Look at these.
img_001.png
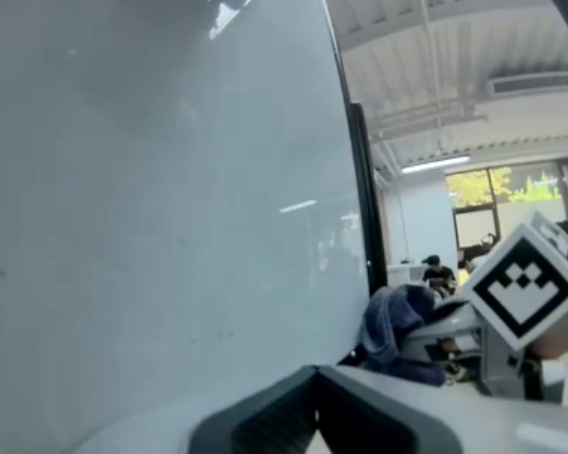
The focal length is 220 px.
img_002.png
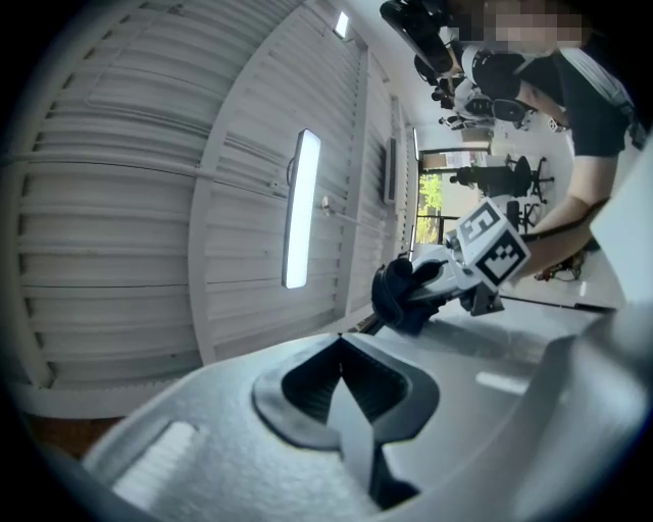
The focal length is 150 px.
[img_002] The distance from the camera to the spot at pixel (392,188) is 8 feet.
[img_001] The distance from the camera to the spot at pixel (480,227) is 11 feet.
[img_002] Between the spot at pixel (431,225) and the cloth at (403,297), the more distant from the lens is the spot at pixel (431,225).
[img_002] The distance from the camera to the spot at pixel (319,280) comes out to 6 feet.
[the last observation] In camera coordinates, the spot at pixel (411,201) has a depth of 13 feet.
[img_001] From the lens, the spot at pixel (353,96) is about 7 feet away.
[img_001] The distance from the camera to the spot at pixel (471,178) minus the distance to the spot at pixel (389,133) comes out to 2 feet.
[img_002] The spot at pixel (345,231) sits 6 feet from the camera.
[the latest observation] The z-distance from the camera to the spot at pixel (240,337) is 3 feet.
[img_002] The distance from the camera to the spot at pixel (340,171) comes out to 6 feet.
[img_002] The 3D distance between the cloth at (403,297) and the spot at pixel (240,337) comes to 4 feet.
